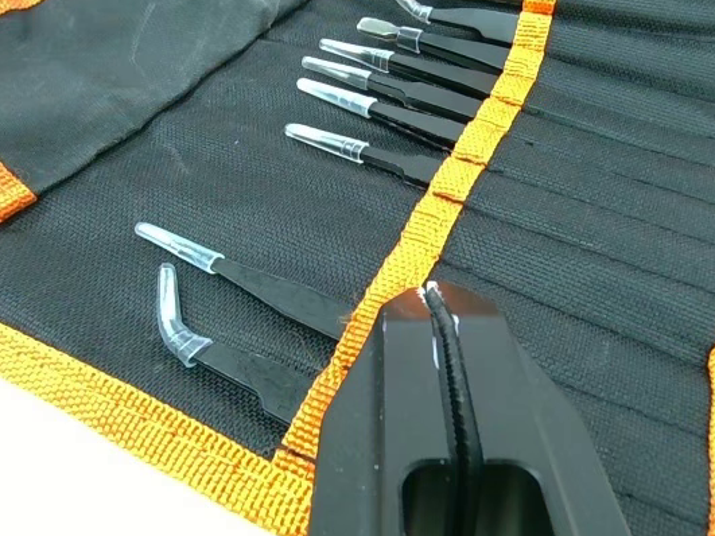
**Is it more than 4.6 centimetres from the camera to point (686, 299)?**
yes

**Distance from point (686, 299) to point (34, 348)? Say it as you would aloud.**
thirteen centimetres

**How much extra distance from the camera does point (369, 186) have compared with point (243, 458)? Say it as you would aloud.**
four centimetres

**Quick sanity check: point (486, 217) more than 7 centimetres out from the camera?**
yes

